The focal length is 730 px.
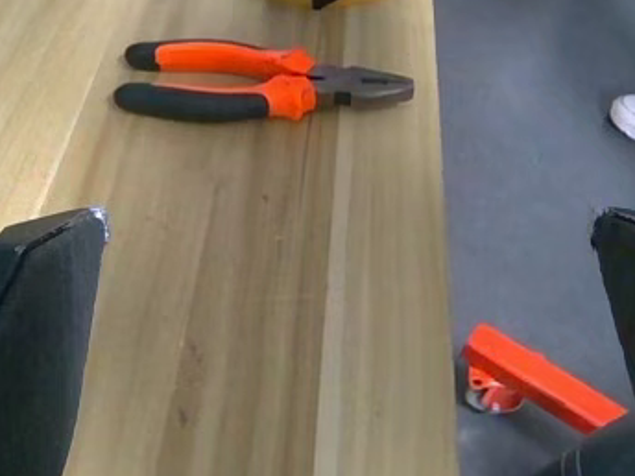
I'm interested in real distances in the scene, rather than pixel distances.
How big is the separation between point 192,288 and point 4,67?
0.18m

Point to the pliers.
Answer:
(290,96)

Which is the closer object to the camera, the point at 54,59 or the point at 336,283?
the point at 336,283

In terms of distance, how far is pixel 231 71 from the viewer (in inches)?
15.51

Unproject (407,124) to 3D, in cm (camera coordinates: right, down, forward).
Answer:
(4.8, -6.1, 38.7)

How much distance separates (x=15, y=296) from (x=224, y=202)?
0.910ft

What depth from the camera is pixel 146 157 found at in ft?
1.19

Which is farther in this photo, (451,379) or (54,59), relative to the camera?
(54,59)

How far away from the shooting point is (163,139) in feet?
1.21

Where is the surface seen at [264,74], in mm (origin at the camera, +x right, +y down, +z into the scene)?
(-29, -89, 391)

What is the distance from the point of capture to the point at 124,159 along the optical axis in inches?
14.15

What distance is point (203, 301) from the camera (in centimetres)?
31.6

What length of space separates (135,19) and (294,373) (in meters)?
0.25

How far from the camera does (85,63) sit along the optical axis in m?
0.40

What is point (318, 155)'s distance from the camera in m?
0.37

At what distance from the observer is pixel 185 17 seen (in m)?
0.43

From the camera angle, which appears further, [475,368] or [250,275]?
[475,368]

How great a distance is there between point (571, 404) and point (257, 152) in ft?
2.06
